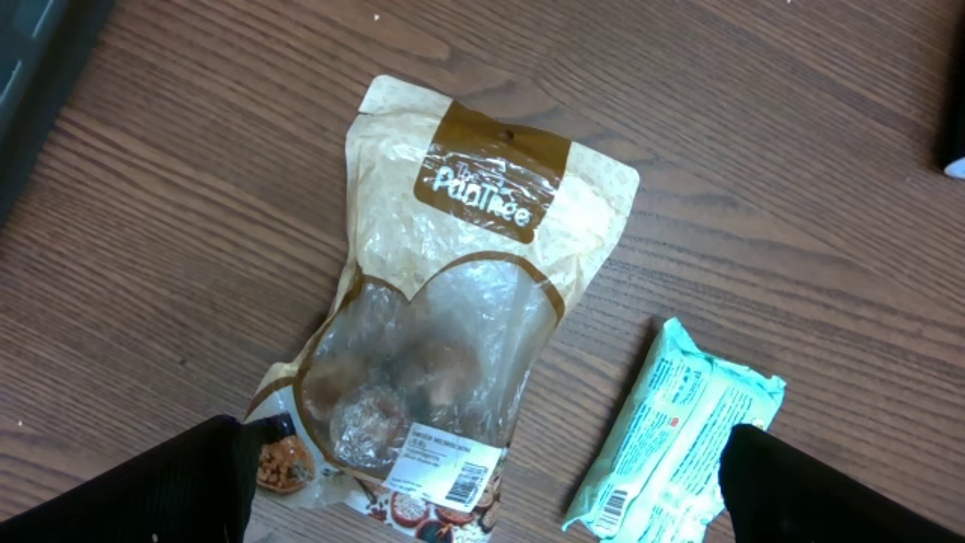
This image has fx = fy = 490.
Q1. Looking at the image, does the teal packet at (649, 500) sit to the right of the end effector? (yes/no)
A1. yes

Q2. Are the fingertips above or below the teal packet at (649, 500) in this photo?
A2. above

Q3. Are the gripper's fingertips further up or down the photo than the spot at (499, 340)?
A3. down

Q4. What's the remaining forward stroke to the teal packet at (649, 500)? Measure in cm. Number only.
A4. 11.1

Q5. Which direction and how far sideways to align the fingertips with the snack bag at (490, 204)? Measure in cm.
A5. 0.4 right

